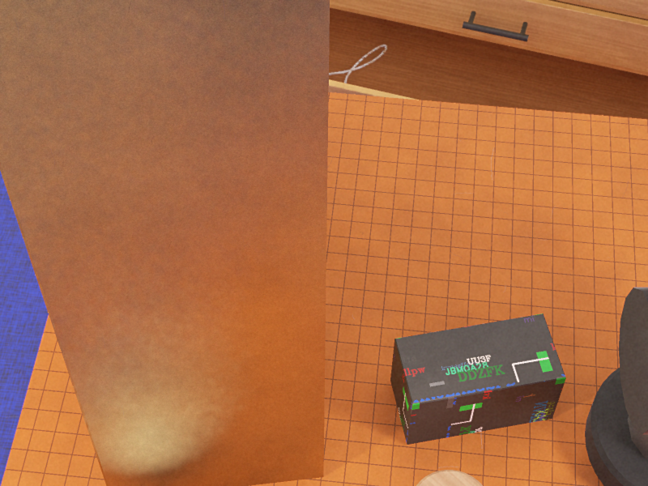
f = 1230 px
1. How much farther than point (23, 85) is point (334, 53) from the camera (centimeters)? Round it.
148 centimetres
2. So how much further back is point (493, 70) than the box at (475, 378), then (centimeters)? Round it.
106 centimetres
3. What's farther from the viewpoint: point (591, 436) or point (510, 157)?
point (510, 157)
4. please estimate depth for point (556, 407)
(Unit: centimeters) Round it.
106 centimetres
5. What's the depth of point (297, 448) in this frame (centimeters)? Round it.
97 centimetres
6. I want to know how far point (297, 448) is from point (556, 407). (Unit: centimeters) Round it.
24 centimetres
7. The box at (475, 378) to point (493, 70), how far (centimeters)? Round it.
115 centimetres
